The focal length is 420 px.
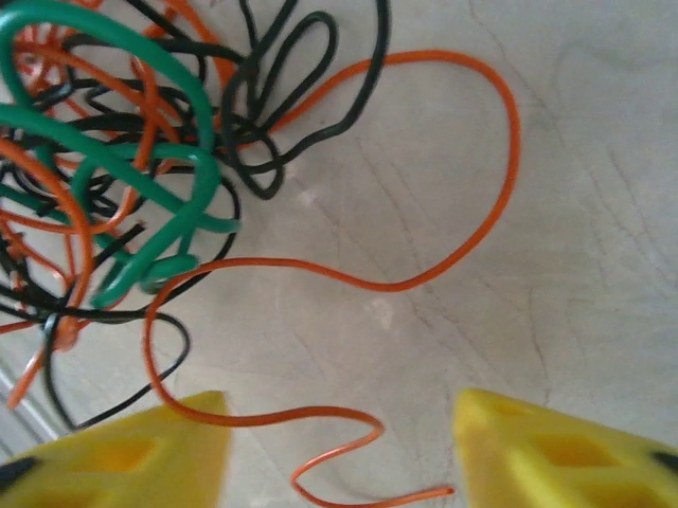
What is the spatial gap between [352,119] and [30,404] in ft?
0.594

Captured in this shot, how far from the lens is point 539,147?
0.080 meters

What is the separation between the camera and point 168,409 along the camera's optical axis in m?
0.083

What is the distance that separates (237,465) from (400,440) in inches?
2.52

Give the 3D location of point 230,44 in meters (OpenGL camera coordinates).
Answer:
(-0.022, 0.046, -0.090)

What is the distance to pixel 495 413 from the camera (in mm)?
77

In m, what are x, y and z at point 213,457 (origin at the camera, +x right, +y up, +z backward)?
(-0.025, -0.042, -0.086)

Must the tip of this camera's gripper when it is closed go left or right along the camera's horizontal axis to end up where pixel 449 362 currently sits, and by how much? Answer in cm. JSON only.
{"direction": "right", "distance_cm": 2.8}

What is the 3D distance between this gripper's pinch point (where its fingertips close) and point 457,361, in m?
0.033

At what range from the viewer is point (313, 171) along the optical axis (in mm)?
96

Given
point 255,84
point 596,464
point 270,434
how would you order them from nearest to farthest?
point 596,464, point 255,84, point 270,434

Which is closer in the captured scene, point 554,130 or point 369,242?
point 554,130

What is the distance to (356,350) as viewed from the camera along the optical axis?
11.2cm

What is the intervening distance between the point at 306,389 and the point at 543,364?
0.065 m

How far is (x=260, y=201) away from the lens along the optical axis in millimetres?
103

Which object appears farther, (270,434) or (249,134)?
(270,434)

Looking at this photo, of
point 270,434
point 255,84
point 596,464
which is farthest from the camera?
point 270,434

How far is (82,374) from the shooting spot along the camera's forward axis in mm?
154

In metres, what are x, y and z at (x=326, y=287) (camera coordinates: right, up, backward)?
(-0.002, -0.008, -0.107)

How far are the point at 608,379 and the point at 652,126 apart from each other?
5.6 centimetres

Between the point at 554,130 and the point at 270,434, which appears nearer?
the point at 554,130

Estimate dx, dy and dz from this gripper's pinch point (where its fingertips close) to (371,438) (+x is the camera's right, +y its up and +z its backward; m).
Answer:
(0.010, -0.019, -0.030)

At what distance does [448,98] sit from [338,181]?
29 mm

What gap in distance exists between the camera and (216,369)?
0.431ft

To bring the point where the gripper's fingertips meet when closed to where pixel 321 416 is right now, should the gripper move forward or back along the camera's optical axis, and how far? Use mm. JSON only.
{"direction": "forward", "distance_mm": 33}

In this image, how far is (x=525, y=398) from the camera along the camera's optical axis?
0.102 m
